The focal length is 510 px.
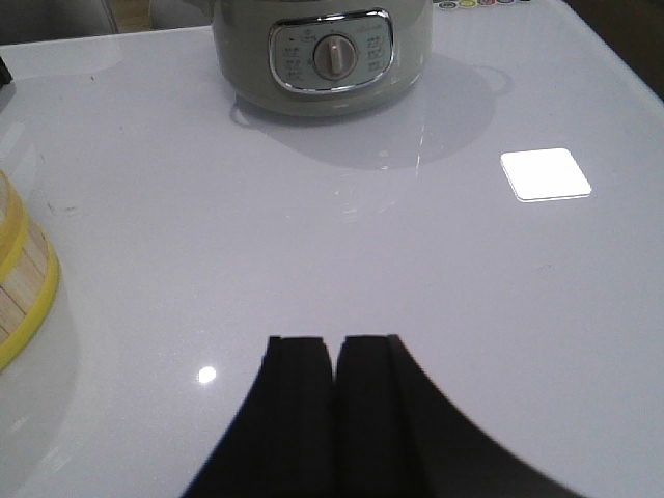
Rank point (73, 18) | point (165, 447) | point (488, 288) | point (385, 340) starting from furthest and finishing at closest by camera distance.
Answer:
point (73, 18)
point (488, 288)
point (165, 447)
point (385, 340)

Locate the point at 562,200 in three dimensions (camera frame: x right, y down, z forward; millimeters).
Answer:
(206, -32, 453)

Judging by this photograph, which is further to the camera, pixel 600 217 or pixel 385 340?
pixel 600 217

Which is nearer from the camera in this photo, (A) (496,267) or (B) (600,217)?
(A) (496,267)

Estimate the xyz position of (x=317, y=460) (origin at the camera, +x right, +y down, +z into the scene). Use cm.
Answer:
(-0.2, 3.3, 7.7)

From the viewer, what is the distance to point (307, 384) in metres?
0.10

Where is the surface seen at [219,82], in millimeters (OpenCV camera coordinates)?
(-138, -195, 649)

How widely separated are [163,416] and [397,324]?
0.17 m

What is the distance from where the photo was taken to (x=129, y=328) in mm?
389

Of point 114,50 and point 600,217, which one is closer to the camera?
point 600,217

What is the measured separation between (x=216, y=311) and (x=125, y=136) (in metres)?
0.29

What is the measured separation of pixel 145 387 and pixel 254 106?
1.184ft

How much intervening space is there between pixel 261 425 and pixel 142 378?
0.31 m

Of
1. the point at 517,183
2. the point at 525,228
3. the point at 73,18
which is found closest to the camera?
the point at 525,228

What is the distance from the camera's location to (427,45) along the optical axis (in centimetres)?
56.6

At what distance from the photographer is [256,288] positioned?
404 millimetres

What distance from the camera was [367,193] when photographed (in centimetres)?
47.6

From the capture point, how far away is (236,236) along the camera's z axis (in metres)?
0.45

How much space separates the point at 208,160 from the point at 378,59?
200mm

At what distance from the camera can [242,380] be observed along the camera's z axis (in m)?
0.35

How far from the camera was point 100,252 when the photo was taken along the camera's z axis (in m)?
0.45

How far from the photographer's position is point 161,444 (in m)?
0.32

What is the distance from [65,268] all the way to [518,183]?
1.335 feet
